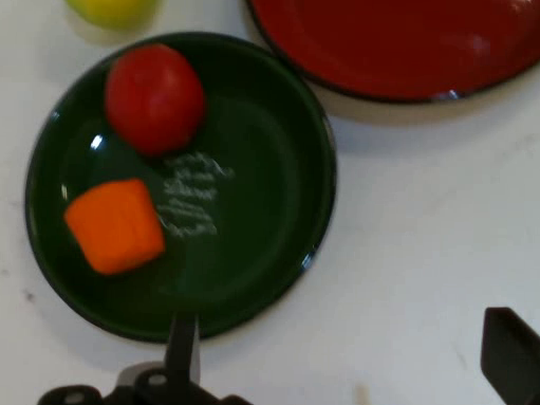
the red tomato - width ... 7.2 cm
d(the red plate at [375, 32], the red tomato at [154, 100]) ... 16.8 cm
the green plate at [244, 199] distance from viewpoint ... 45.4 cm
